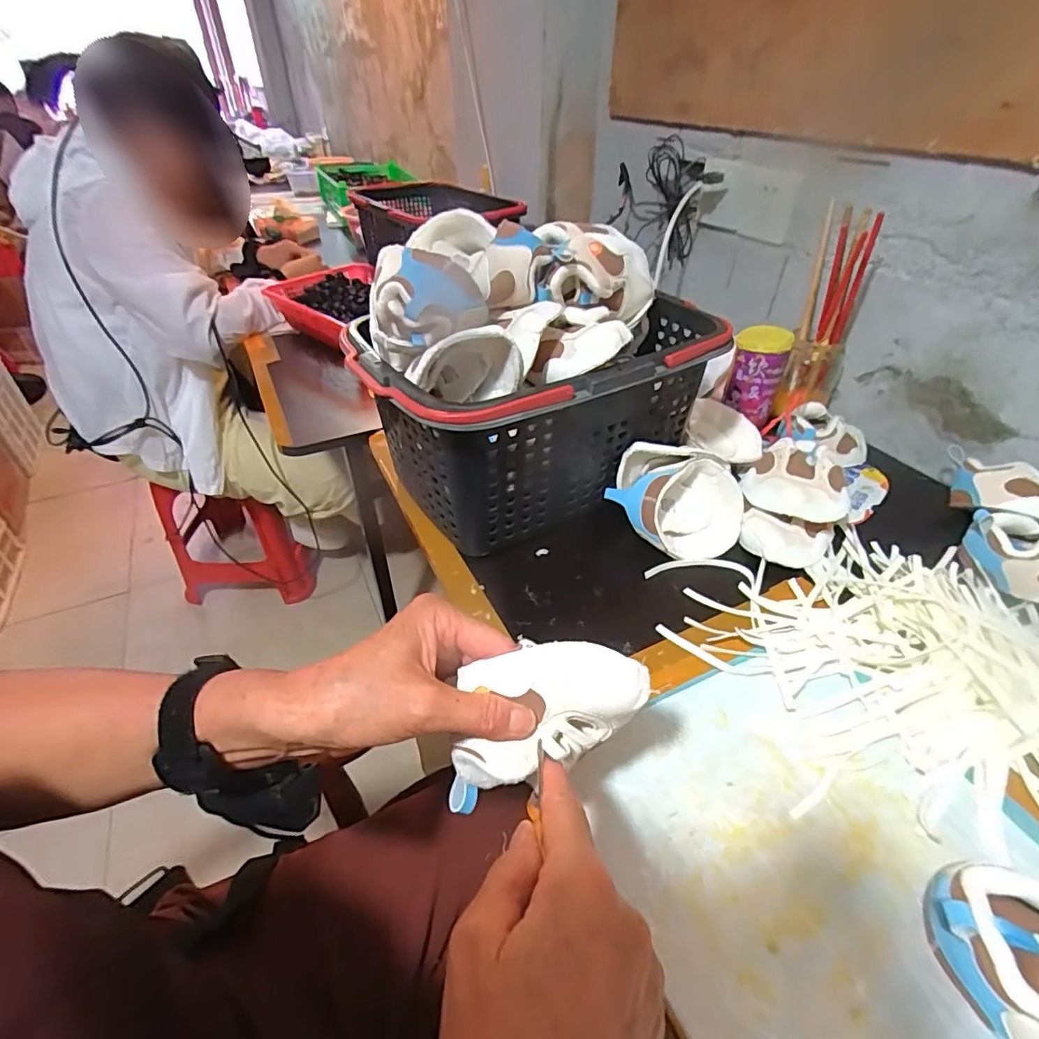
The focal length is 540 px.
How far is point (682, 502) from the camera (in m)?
0.499
